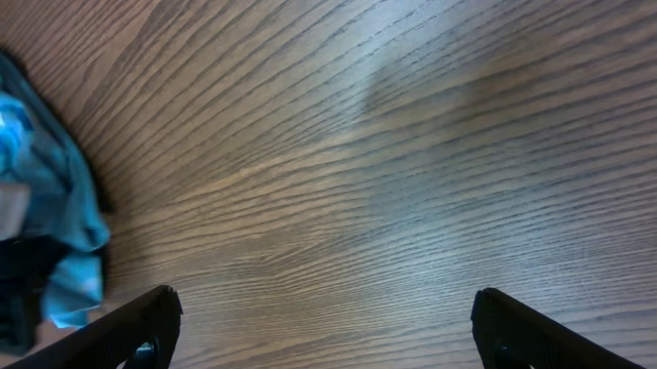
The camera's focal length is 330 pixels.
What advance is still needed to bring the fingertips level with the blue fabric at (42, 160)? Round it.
0.18 meters.
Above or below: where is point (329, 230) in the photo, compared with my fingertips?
Above.
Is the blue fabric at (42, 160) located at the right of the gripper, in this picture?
No.
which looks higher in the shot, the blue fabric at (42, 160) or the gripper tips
The blue fabric at (42, 160).
